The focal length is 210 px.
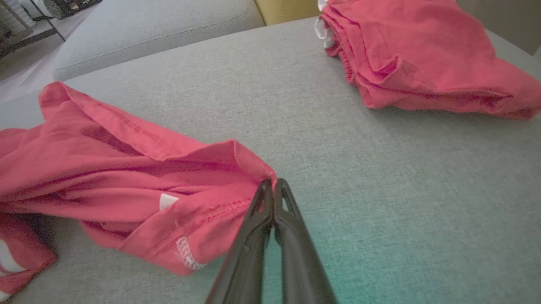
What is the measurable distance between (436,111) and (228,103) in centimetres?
19.4

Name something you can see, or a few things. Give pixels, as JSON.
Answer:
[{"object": "red hem", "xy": [203, 219]}]

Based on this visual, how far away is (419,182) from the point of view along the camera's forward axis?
0.482 ft

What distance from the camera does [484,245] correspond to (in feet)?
0.400

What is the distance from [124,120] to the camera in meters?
0.160

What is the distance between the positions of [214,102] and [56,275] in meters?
0.192

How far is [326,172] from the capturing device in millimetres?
159

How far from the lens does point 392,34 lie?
166 mm

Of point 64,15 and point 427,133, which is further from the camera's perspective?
point 64,15

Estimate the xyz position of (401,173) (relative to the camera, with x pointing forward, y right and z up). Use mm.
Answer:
(152, 97, -3)

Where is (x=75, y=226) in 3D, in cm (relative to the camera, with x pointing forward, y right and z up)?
(16.2, -15.7, -4.6)

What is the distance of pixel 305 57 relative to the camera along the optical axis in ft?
0.810

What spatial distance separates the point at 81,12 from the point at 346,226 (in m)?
3.523

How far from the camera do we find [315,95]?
0.206 m

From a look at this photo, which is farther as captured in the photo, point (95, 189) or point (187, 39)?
point (187, 39)

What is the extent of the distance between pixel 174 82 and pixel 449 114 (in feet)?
0.942

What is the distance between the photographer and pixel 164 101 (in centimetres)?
23.0

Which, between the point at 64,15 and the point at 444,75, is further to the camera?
the point at 64,15
